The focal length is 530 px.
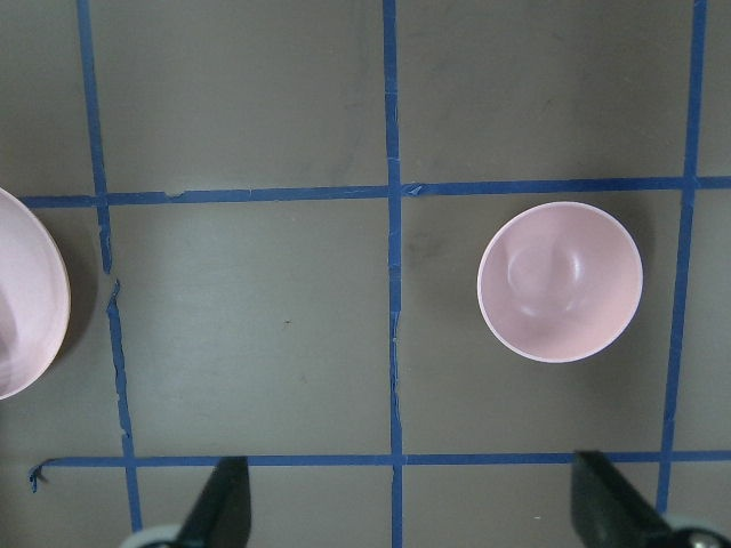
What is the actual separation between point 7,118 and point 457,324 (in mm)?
409

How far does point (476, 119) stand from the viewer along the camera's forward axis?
16.48 inches

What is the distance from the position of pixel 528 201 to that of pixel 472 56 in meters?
0.12

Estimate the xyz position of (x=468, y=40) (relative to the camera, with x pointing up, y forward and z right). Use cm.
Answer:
(18.1, 40.8, 7.8)

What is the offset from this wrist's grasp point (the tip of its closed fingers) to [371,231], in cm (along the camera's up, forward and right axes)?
(9.5, 27.7, -0.8)

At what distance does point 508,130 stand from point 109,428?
1.418 feet

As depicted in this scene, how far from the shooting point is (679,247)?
1.420 feet

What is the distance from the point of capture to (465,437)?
469 mm

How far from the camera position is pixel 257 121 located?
424 mm

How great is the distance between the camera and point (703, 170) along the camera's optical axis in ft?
1.38

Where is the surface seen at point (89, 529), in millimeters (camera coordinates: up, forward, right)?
(-240, 498, -262)

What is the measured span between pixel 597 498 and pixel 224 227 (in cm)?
37.0

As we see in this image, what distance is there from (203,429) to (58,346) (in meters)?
0.14

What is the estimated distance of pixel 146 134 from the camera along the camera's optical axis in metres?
0.43

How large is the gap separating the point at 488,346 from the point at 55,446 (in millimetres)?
402

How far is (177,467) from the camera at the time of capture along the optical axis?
483 mm

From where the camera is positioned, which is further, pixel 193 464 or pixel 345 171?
pixel 193 464

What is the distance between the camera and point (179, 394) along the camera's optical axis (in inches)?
18.50

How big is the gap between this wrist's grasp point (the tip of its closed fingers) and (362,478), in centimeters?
34.3

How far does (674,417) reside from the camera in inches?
18.08

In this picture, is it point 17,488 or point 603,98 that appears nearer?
point 603,98

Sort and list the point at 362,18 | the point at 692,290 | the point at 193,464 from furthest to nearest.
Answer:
the point at 193,464, the point at 692,290, the point at 362,18

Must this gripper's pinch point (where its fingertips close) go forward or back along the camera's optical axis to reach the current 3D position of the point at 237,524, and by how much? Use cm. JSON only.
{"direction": "back", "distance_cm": 2.8}

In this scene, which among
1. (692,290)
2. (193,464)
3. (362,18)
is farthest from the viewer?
(193,464)

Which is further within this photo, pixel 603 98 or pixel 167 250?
pixel 167 250

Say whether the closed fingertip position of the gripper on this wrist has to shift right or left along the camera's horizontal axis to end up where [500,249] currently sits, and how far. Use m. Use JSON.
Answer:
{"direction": "right", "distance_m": 0.096}

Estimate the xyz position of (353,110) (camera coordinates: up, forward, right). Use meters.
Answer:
(0.131, 0.420, -0.011)
